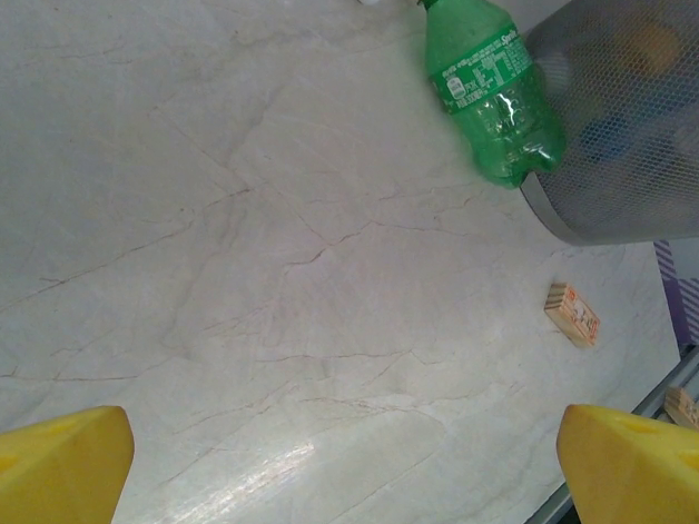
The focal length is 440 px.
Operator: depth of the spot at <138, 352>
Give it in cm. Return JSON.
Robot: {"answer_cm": 19.2}
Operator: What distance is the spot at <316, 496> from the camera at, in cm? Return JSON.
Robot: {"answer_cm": 23.3}
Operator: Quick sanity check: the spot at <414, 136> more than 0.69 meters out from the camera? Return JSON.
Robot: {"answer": false}
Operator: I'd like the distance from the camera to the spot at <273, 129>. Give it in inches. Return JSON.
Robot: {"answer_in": 9.6}
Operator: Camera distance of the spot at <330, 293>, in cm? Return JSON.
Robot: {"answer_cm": 25.3}
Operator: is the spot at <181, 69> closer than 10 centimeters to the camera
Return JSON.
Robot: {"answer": false}
